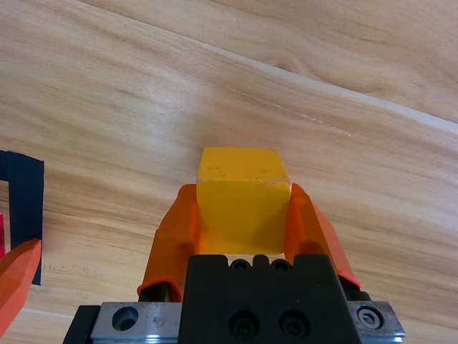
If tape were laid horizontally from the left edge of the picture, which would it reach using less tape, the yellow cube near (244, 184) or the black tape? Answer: The black tape.
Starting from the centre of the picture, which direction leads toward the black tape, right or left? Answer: Left.
